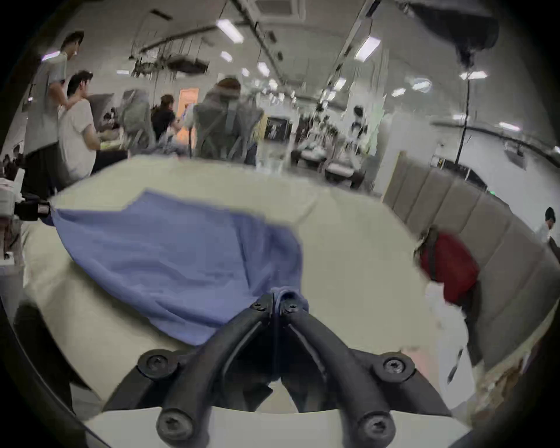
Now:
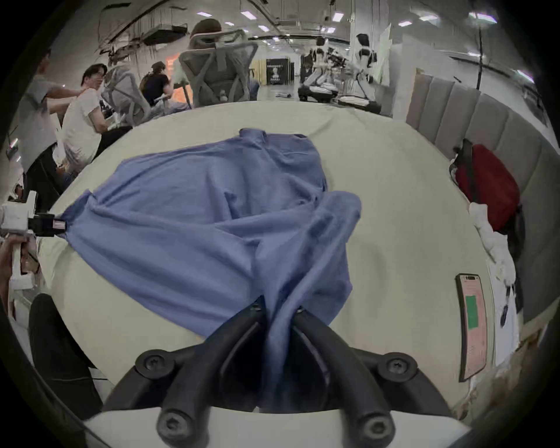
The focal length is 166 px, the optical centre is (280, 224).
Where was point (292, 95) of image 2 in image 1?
[284, 156]
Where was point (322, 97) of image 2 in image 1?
[311, 162]
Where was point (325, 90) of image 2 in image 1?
[315, 156]
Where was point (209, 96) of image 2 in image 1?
[210, 150]
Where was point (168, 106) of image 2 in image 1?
[171, 144]
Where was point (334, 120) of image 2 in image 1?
[317, 203]
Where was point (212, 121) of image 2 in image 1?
[210, 185]
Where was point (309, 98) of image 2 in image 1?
[300, 161]
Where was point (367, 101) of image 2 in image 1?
[352, 170]
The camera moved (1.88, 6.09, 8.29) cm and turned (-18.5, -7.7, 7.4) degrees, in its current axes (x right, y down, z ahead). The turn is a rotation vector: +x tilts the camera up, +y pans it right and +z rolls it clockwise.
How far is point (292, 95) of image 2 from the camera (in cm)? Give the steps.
Match in image 1: (284, 156)
Lens distortion: too large to triangulate
Estimated depth ≈ 335.2 cm
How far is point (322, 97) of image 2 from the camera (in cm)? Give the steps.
Match in image 1: (311, 162)
Lens distortion: too large to triangulate
Estimated depth ≈ 267.3 cm
